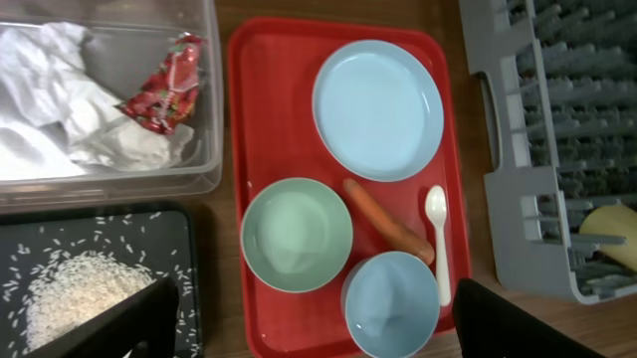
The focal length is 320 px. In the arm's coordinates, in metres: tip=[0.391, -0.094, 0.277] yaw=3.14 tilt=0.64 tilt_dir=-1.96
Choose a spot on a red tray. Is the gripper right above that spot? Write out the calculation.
Red tray: at (282, 48)
Spot straight below the gripper: (251, 242)
Gap right in the image ≈ 0.032 m
Gap up in the image ≈ 0.237 m
Image right, in the arm's axes = (cos(yaw), sin(yaw)) = (cos(3.14), sin(3.14)) = (-1.000, 0.002)
Image up, in the arm's axes = (-sin(yaw), cos(yaw)) = (-0.002, -1.000)
Move = gap right * image right + gap up * image up = 0.032 * (-1.000, 0.002) + 0.237 * (-0.002, -1.000) = (-0.032, -0.237) m
Target = tip + move = (0.391, -0.094) + (-0.032, -0.237) = (0.359, -0.331) m
Length of the move = sqrt((-0.032)^2 + (-0.237)^2) = 0.239 m
Lined up (within 0.02 m)? 0.239 >= 0.02, so no
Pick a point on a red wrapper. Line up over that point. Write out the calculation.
Red wrapper: at (160, 107)
Spot straight below the gripper: (251, 242)
Gap right in the image ≈ -0.095 m
Gap up in the image ≈ 0.134 m
Image right, in the arm's axes = (cos(yaw), sin(yaw)) = (cos(3.14), sin(3.14)) = (-1.000, 0.002)
Image up, in the arm's axes = (-sin(yaw), cos(yaw)) = (-0.002, -1.000)
Move = gap right * image right + gap up * image up = -0.095 * (-1.000, 0.002) + 0.134 * (-0.002, -1.000) = (0.095, -0.134) m
Target = tip + move = (0.391, -0.094) + (0.095, -0.134) = (0.486, -0.228) m
Length of the move = sqrt(0.095^2 + (-0.134)^2) = 0.164 m
Lined up before moving (within 0.02 m)? 0.164 >= 0.02, so no
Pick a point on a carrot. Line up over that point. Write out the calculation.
Carrot: at (403, 240)
Spot straight below the gripper: (251, 242)
Gap right in the image ≈ 0.181 m
Gap up in the image ≈ 0.000 m
Image right, in the arm's axes = (cos(yaw), sin(yaw)) = (cos(3.14), sin(3.14)) = (-1.000, 0.002)
Image up, in the arm's axes = (-sin(yaw), cos(yaw)) = (-0.002, -1.000)
Move = gap right * image right + gap up * image up = 0.181 * (-1.000, 0.002) + 0.000 * (-0.002, -1.000) = (-0.181, 0.000) m
Target = tip + move = (0.391, -0.094) + (-0.181, 0.000) = (0.210, -0.094) m
Length of the move = sqrt((-0.181)^2 + 0.000^2) = 0.181 m
Lined up before moving (within 0.02 m)? 0.181 >= 0.02, so no
